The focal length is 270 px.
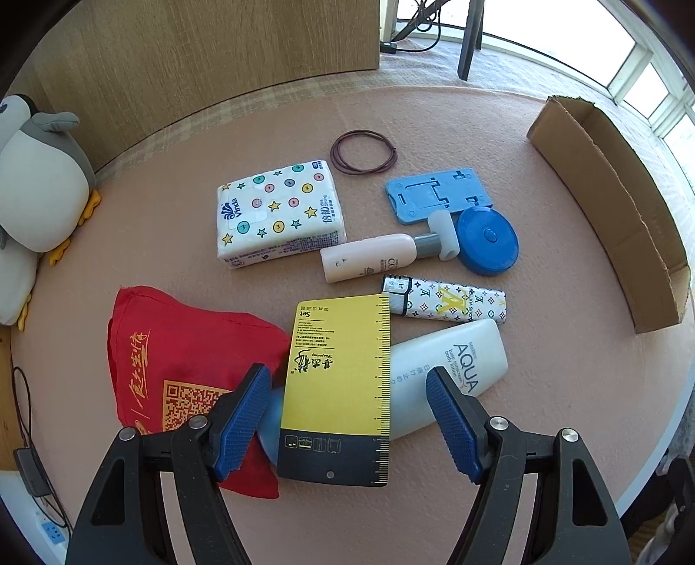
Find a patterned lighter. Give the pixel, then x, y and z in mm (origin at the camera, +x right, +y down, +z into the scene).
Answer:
(448, 302), at (57, 4, 148)

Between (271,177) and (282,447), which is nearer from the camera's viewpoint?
(282,447)

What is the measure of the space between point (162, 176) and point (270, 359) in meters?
0.207

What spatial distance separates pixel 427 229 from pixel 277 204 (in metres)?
0.098

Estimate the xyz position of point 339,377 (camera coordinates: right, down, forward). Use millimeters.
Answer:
(-4, 37, 118)

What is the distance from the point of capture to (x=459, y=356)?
5.01 inches

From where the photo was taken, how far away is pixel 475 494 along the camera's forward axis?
0.415 feet

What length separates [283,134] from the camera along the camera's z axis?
195mm

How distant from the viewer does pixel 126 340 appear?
10.4cm

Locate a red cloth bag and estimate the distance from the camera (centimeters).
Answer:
(183, 370), 10.3 centimeters

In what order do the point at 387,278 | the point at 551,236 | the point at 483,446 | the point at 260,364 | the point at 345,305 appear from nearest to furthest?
the point at 483,446, the point at 260,364, the point at 345,305, the point at 387,278, the point at 551,236

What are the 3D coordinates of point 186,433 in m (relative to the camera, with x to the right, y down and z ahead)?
(-0.050, 0.042, 0.063)

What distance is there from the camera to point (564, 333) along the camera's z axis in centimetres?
15.5

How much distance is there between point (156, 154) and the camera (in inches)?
7.65

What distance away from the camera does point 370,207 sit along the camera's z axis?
17.5 cm

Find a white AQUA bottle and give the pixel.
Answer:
[452,370]

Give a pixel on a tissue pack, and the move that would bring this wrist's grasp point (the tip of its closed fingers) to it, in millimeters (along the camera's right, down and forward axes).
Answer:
(278, 213), offset (-39, -81, 11)

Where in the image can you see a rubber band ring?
(363, 152)

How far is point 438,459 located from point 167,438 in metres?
0.144

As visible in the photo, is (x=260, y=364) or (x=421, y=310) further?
(x=421, y=310)

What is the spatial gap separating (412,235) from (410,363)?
87 mm

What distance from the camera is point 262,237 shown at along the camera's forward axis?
0.139m

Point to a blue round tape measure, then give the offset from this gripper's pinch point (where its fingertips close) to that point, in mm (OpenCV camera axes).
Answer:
[489,241], offset (92, -71, 26)
